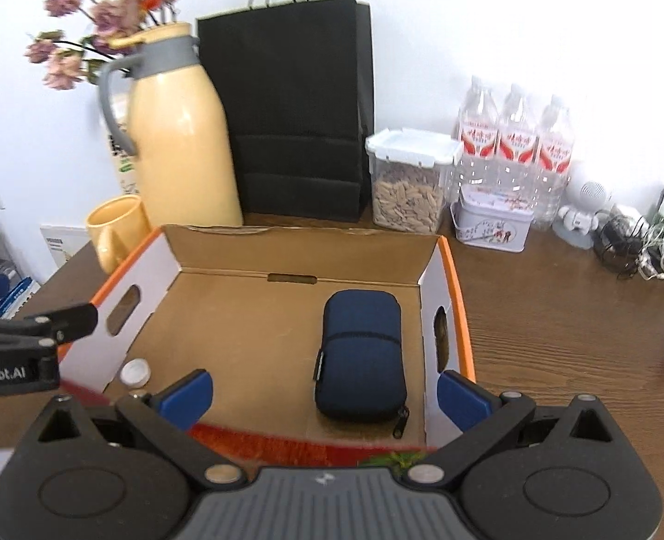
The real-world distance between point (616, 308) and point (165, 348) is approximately 0.557 metres.
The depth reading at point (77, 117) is 0.654 metres.
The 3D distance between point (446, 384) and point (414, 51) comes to 0.501 metres.
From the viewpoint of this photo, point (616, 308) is 0.347 metres away.
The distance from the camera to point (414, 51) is 0.440 metres.
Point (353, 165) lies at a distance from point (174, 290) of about 0.287 metres.
